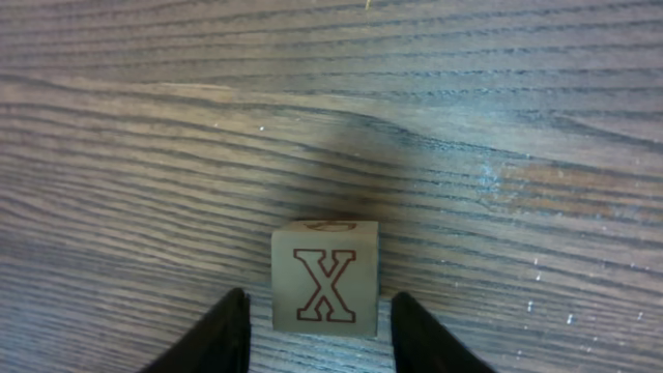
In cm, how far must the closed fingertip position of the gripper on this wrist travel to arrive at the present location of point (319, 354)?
4.4

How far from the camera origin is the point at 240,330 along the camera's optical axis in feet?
0.27

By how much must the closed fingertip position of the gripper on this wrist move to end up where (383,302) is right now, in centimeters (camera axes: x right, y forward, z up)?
(2.0, 2.8, -0.8)

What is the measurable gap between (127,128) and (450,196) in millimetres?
131

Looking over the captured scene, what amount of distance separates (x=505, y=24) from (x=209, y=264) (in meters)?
0.14

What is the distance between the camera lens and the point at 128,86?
0.457 feet

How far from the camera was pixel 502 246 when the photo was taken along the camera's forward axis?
11.6 centimetres

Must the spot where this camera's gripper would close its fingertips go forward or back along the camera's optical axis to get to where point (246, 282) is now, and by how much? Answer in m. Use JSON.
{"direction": "forward", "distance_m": 0.036}

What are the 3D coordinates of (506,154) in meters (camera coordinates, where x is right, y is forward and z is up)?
(0.062, 0.116, 0.011)

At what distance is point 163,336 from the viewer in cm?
13.7

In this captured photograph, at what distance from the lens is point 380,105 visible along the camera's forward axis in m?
0.12

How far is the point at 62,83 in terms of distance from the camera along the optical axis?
144 millimetres

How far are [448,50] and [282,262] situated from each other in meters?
0.09

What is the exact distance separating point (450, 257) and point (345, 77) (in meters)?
0.08

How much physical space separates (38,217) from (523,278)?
19.8cm

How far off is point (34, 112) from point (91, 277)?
0.08 metres

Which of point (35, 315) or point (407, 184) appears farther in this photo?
point (35, 315)

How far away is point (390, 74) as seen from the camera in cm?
12.3

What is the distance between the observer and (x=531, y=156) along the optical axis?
115 millimetres

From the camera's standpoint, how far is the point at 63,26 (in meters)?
0.14

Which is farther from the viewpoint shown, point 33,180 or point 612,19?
point 33,180

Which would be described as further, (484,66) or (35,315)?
(35,315)

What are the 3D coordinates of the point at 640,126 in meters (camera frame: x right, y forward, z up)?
(0.103, 0.110, 0.019)

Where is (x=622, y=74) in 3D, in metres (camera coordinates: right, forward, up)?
(0.097, 0.111, 0.037)

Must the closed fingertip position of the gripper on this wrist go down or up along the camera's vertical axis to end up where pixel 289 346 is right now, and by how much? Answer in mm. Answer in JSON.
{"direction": "down", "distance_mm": 27}
